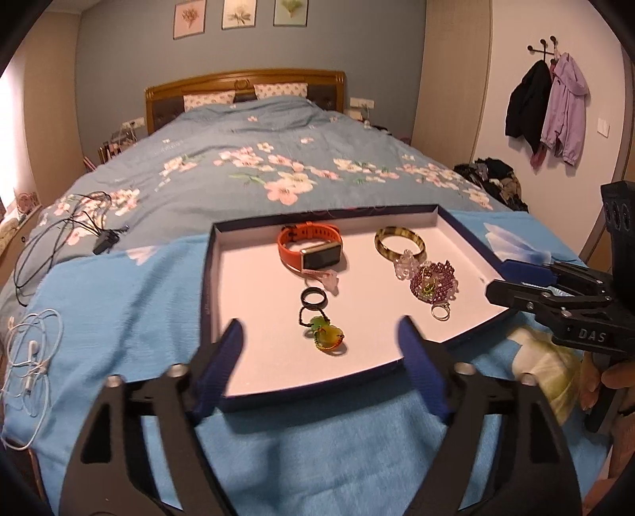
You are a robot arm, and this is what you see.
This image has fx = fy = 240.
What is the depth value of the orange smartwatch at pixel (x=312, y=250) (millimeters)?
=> 224 millimeters
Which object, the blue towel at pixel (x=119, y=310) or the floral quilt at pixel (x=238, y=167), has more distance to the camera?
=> the floral quilt
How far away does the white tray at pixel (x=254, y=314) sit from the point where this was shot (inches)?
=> 7.6 inches
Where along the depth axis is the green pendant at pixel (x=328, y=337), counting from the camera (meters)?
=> 0.171 meters
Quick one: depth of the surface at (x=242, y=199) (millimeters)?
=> 451 millimeters
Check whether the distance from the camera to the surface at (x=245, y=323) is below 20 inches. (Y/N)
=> Y
